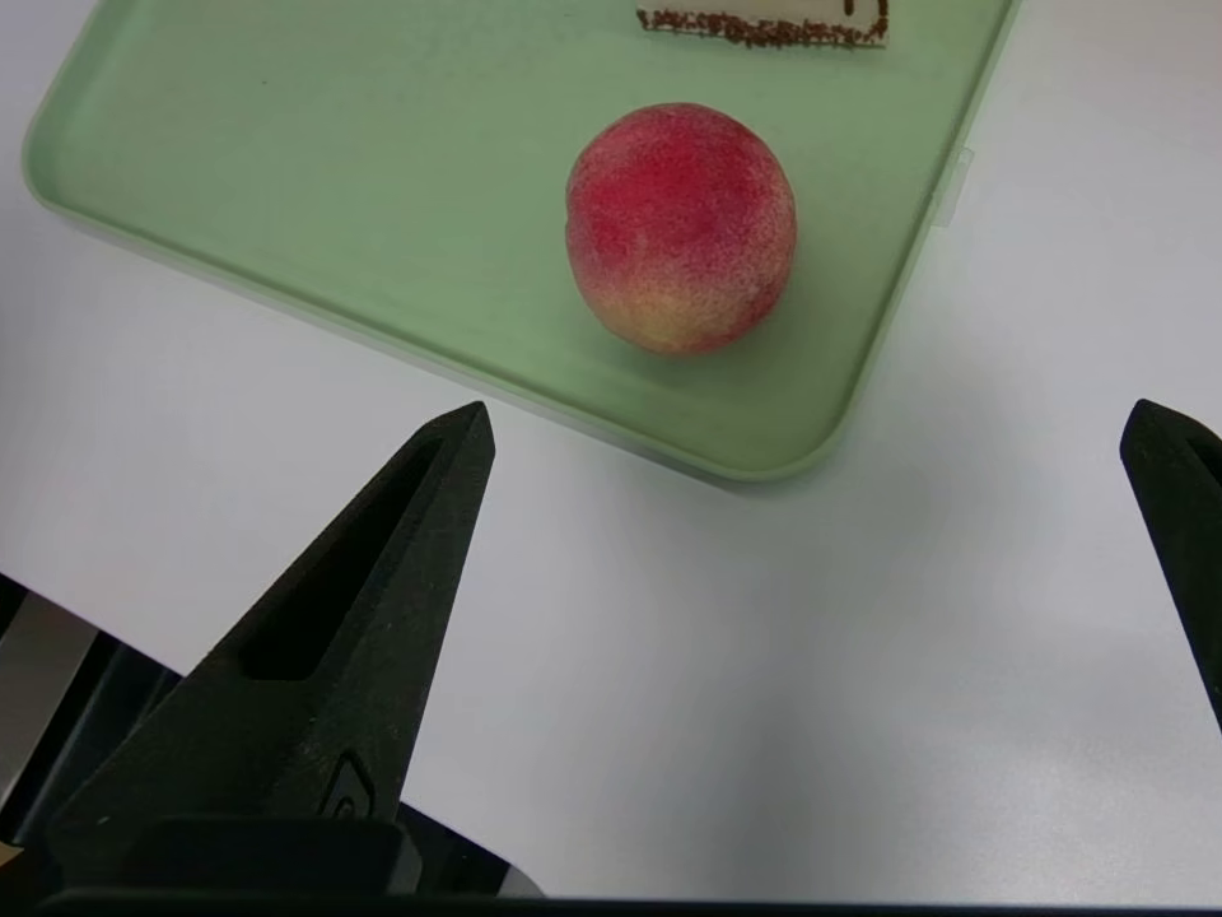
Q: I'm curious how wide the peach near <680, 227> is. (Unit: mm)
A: About 69 millimeters.
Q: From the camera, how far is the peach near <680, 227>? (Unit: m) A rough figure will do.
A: About 0.23 meters.
